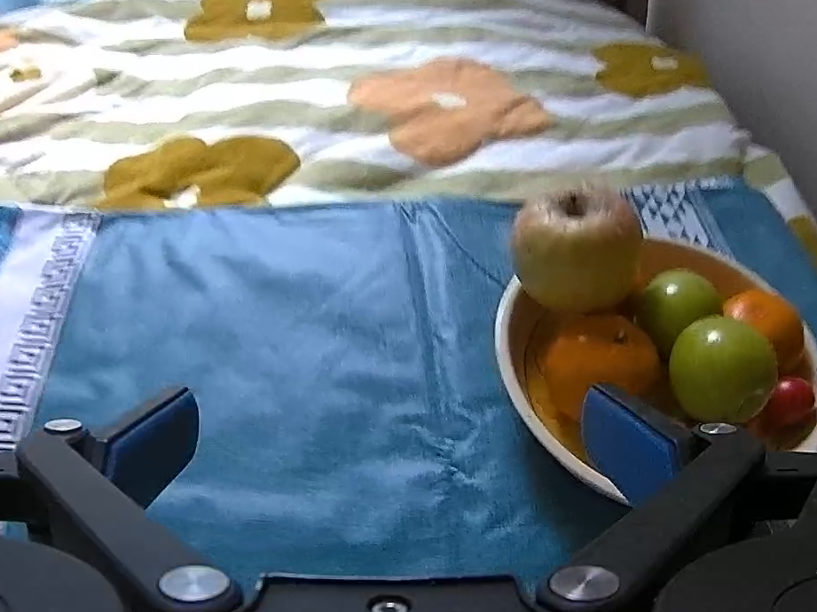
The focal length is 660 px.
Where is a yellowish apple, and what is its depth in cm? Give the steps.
Position in the image: (576, 242)
Endpoints: (577, 188), (577, 312)
Span in the image = 312 - 188 = 124 px
Real span ≈ 6.7 cm
Depth = focal length * real span / span in the image = 660 * 6.7 / 124 = 35.7 cm
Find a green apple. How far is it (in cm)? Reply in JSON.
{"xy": [723, 371], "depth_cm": 27.8}
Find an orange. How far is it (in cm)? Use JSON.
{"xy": [585, 350], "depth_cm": 31.9}
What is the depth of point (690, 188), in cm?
49.8
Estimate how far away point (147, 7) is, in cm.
121.6
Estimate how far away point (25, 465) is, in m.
0.08
